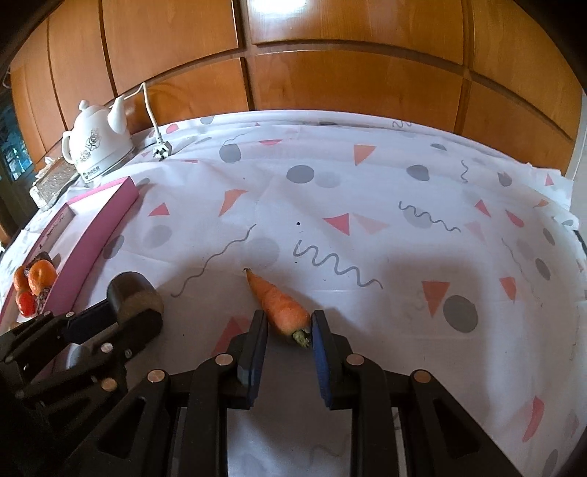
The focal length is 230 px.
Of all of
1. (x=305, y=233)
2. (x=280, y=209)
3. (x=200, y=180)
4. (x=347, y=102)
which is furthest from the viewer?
(x=347, y=102)

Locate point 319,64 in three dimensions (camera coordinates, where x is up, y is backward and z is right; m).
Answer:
(0.316, -0.268, 0.051)

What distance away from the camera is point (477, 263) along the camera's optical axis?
141mm

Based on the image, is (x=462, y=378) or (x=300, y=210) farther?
(x=300, y=210)

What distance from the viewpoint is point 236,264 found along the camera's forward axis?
160mm

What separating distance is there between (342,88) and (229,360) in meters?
0.40

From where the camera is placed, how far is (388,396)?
5.5 cm

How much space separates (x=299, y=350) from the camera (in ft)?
0.38

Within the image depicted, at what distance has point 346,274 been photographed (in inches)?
5.74

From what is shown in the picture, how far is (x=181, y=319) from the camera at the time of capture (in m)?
0.13

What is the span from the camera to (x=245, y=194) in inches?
8.37

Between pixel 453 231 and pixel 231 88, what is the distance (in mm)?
421

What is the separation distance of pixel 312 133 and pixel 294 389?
32.4 cm

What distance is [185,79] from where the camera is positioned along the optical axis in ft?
1.03

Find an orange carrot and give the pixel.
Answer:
(280, 307)

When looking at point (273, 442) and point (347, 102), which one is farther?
point (347, 102)

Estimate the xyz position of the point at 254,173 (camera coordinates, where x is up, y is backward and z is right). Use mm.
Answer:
(92, -238, -37)

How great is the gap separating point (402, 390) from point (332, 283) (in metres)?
0.09
